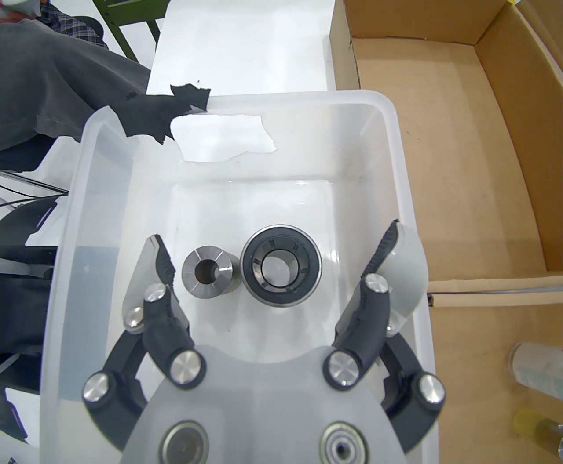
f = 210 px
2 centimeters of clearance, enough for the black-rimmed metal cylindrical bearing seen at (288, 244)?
No.
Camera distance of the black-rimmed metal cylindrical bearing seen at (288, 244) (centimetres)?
14.5
